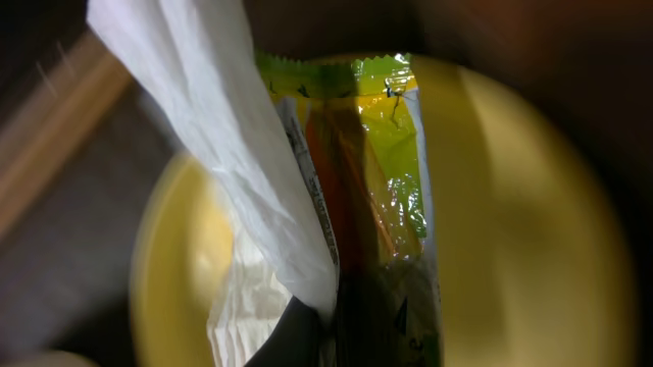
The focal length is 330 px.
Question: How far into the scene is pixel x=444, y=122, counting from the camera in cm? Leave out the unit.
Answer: 13.5

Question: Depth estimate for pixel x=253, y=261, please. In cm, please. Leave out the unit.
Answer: 13.8

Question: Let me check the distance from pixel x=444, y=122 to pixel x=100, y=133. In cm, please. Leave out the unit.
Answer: 15.6

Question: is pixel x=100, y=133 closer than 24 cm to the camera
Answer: Yes.

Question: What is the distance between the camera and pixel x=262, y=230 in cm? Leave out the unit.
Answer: 7.9

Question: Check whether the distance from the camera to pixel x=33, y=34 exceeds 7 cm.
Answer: Yes.

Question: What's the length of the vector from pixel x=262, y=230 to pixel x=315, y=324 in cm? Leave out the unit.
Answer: 2.4

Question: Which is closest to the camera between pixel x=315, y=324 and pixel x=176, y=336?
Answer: pixel x=315, y=324

